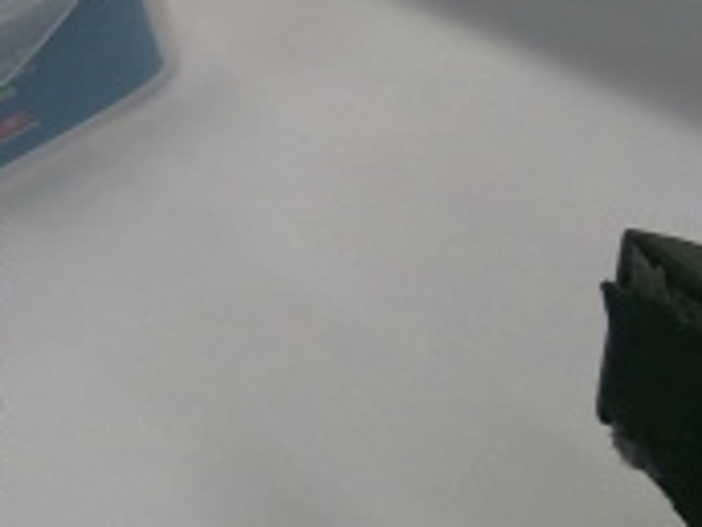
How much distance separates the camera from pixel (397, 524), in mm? Close to 177mm.
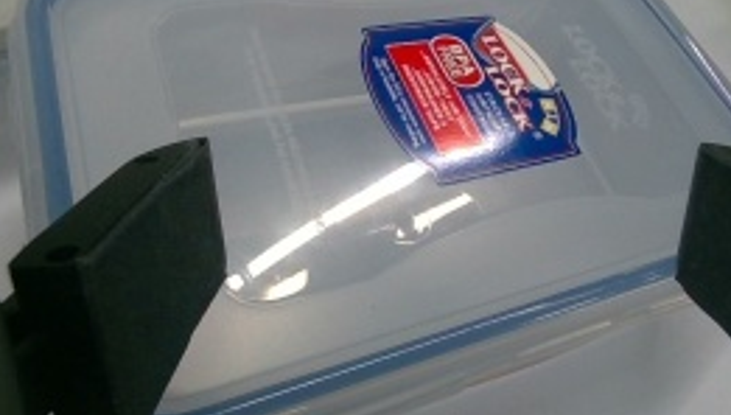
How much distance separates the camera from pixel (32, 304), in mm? Close to 72mm.
